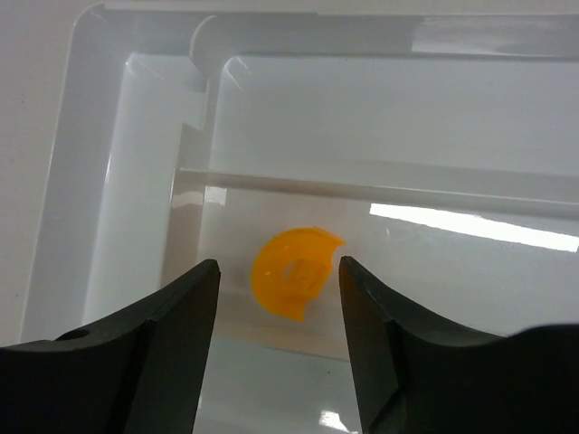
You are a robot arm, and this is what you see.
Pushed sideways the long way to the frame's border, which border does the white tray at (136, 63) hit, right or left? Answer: right
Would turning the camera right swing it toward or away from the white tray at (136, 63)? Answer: away from
